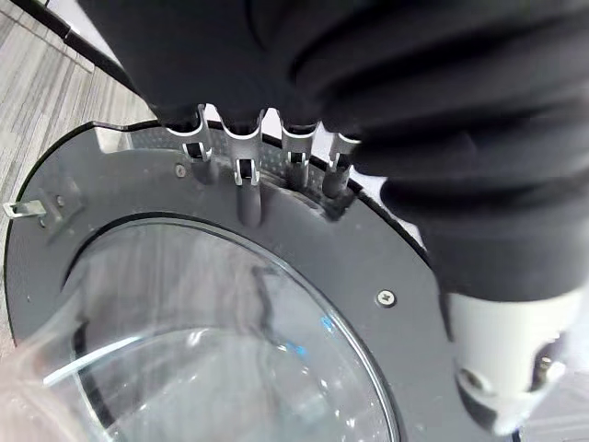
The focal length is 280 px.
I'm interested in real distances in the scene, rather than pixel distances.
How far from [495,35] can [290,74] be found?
42 mm

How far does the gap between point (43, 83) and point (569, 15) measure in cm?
95.9

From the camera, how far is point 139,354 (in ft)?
0.667

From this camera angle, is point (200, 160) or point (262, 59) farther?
point (200, 160)

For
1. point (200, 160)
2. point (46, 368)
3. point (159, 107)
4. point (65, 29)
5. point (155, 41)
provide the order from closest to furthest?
point (155, 41) → point (159, 107) → point (200, 160) → point (46, 368) → point (65, 29)

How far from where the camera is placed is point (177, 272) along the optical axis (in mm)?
193

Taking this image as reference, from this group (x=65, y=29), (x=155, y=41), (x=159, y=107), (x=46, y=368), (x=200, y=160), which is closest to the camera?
(x=155, y=41)

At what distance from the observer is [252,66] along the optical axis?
0.068m

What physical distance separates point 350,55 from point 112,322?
23.6cm

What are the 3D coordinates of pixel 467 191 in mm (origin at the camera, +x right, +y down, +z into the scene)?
(38, -9, 63)

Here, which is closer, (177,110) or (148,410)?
(177,110)

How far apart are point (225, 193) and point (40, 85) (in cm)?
81.6

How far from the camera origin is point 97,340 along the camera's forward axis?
0.677ft

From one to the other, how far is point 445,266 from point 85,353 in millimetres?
252

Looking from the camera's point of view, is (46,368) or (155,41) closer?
(155,41)

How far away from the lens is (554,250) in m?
0.062

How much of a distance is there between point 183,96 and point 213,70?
0.052ft

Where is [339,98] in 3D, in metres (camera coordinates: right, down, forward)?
(0.009, -0.032, 0.067)

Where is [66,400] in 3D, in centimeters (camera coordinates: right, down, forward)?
(-16.8, 12.1, 19.6)

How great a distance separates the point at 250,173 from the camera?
5.71 inches

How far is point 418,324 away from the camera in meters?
0.148

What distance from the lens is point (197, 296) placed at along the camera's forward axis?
7.55 inches

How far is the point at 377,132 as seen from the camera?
66mm
